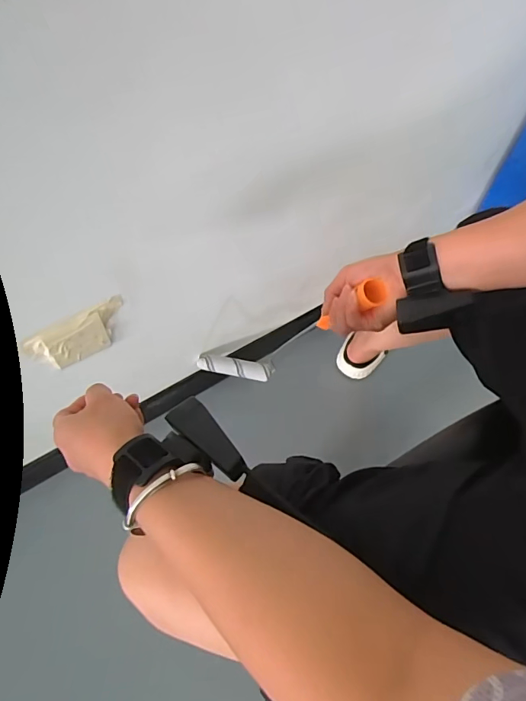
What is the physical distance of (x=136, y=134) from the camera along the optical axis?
1.710 ft

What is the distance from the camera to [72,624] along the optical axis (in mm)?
847

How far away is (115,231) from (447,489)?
1.631ft

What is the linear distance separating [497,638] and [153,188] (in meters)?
0.581

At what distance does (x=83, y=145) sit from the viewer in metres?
0.500

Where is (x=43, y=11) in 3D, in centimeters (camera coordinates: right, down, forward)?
(-19.5, -30.2, 38.4)

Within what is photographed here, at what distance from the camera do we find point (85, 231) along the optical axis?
1.849 feet

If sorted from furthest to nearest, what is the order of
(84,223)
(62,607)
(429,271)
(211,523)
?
1. (62,607)
2. (84,223)
3. (429,271)
4. (211,523)

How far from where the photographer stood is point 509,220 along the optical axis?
0.391m

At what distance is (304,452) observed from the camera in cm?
101.8

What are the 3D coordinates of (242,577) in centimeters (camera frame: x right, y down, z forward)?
(-1.1, 12.5, 23.7)

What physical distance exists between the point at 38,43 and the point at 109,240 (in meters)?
0.225

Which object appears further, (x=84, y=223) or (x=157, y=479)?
(x=84, y=223)

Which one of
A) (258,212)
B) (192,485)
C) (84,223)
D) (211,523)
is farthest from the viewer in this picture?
(258,212)

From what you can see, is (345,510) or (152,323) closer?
(345,510)

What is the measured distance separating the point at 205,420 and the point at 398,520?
6.45 inches

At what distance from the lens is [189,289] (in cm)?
73.0

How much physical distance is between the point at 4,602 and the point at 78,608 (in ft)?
0.442

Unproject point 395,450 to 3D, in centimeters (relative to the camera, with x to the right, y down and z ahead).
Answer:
(30.8, 23.3, 100.6)

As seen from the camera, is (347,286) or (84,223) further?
(84,223)

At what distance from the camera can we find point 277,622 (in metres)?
0.223

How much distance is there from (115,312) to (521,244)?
1.736 feet

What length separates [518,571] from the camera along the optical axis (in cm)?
29.1
